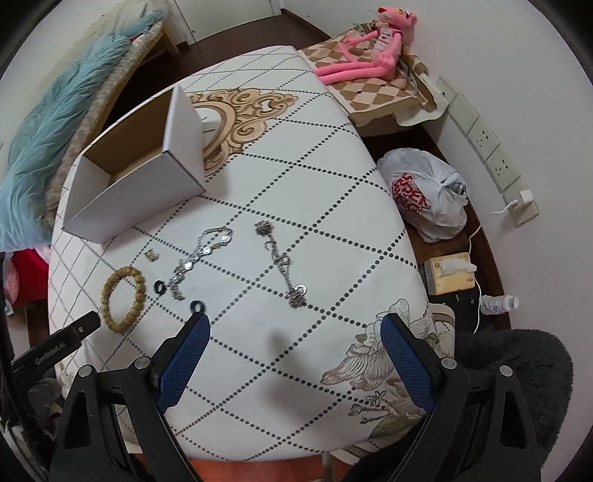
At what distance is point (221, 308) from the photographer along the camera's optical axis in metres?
0.176

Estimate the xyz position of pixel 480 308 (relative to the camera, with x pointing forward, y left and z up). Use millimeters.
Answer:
(470, -523, -160)

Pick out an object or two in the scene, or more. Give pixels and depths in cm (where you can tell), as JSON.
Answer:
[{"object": "silver chain", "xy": [207, 251]}, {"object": "white cardboard box", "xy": [137, 185], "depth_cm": 16.3}, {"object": "pink plush toy", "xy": [365, 61], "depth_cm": 53.4}]

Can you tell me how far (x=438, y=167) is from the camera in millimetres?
468

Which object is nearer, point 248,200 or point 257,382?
point 257,382

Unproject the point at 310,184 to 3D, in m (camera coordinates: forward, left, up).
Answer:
(0.194, -0.013, 0.059)

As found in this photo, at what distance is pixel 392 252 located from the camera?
0.167m

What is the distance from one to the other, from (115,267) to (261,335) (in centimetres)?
19.4

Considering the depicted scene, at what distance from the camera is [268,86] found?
0.245m

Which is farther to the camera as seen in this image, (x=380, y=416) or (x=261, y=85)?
(x=261, y=85)

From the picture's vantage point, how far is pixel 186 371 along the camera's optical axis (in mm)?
79

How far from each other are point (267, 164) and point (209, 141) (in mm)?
88

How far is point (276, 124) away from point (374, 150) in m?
0.533

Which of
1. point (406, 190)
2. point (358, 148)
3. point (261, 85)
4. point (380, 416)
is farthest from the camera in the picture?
point (406, 190)

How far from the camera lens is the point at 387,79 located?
1.684 ft

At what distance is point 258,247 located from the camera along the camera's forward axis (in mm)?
186

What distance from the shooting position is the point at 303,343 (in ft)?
0.526

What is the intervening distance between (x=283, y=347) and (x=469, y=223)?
2.159ft
